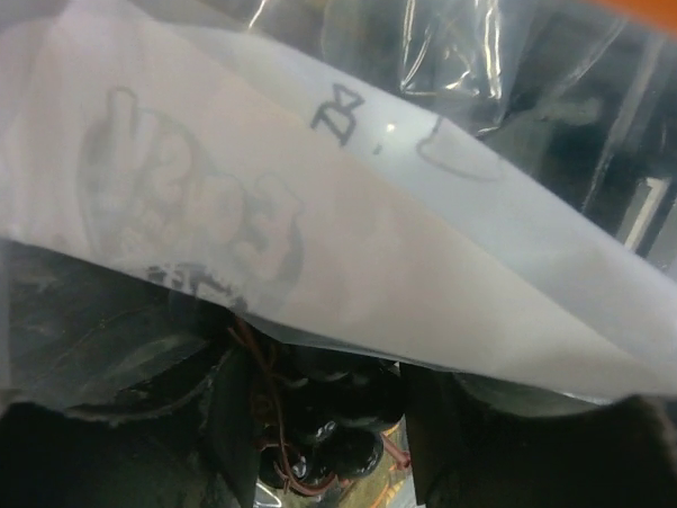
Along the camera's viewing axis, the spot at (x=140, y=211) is 3.7 in out.
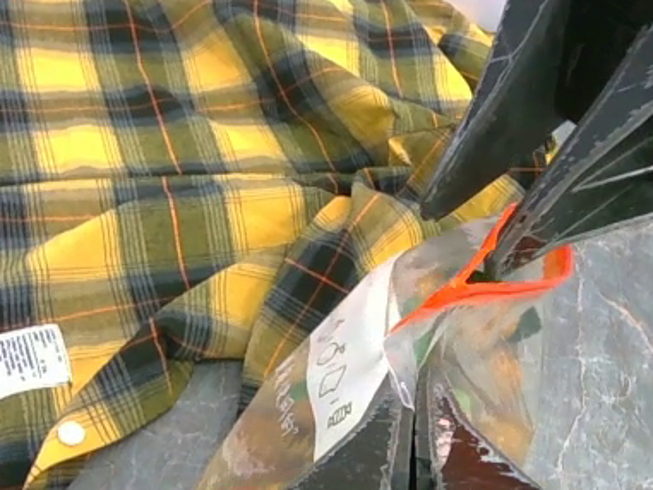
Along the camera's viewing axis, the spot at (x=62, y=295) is 17.4 in out.
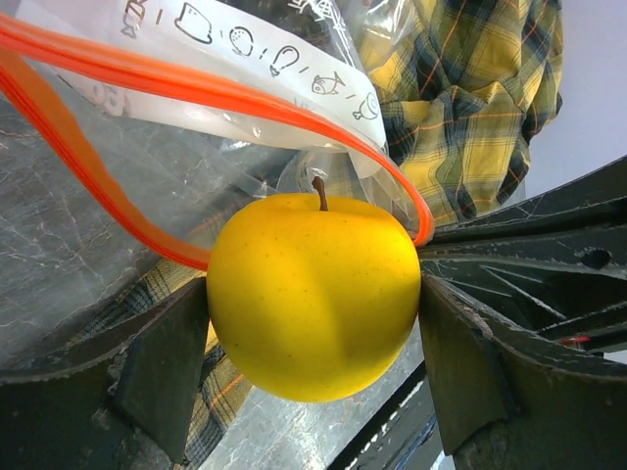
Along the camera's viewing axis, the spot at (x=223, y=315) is 4.7 in out.
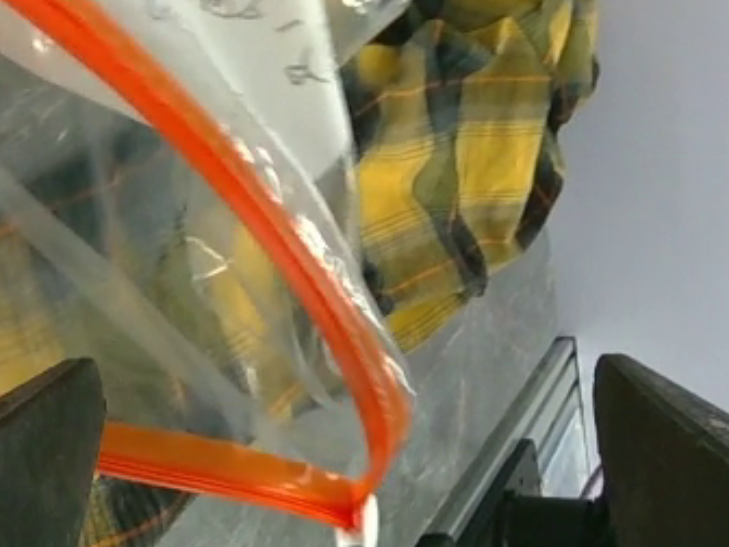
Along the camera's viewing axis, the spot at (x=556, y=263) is 32.6 in out.
